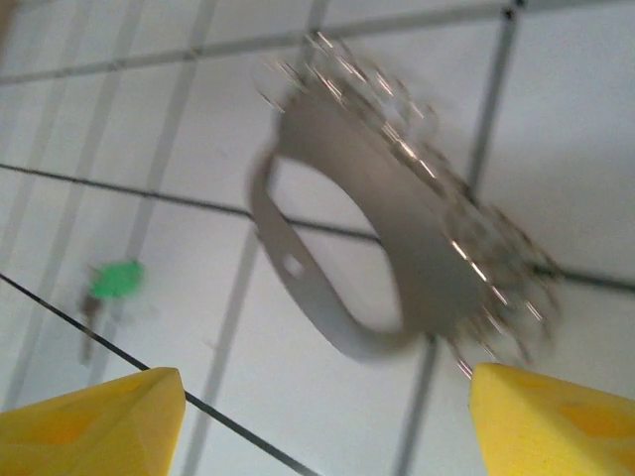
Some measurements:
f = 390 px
viewer distance to pixel <141, 70> - 29.8 cm.
viewer distance to pixel <387, 77> - 17.8 cm.
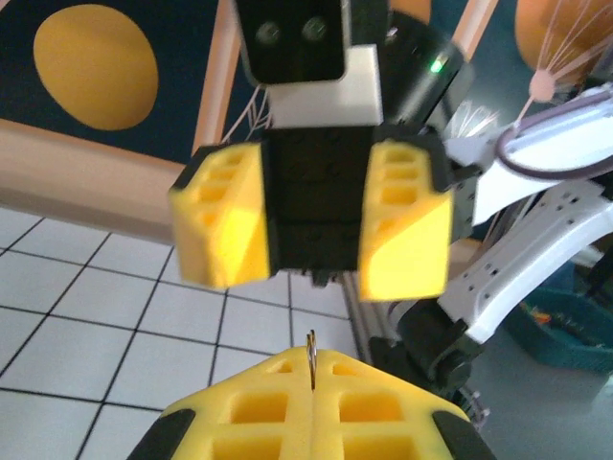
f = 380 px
viewer distance to pixel <439, 19> - 56.8 cm.
viewer distance to pixel <399, 80> - 21.8 cm.
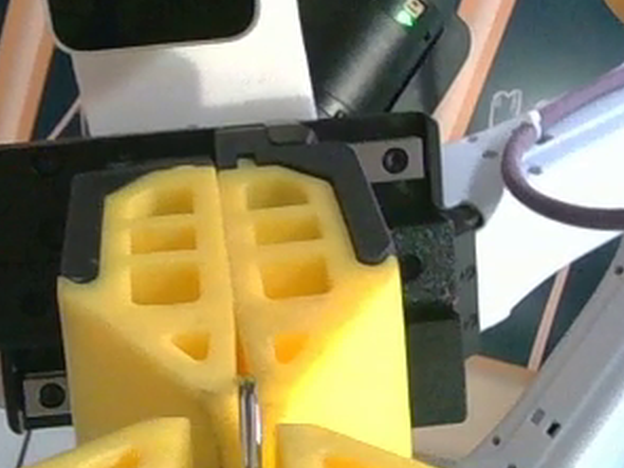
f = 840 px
viewer distance to pixel <297, 430> - 8.9 cm.
viewer distance to pixel <580, 265> - 79.0 cm.
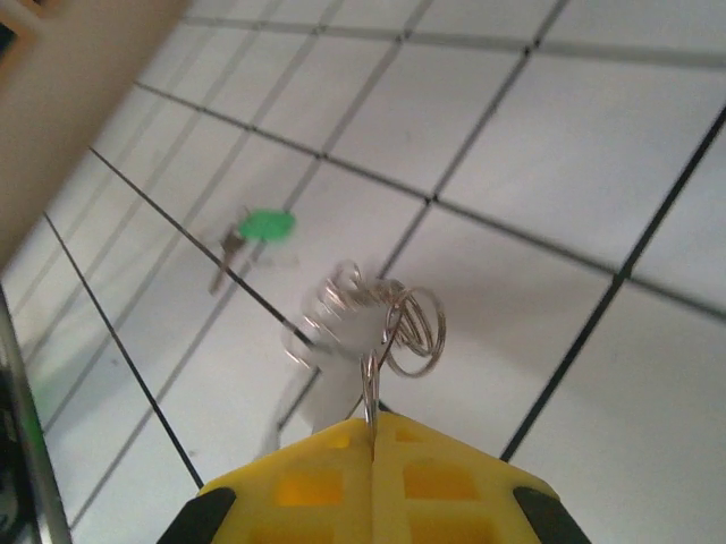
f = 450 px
viewer distance to pixel <55, 41> - 53.8 cm.
viewer distance to pixel <660, 475> - 14.4 cm.
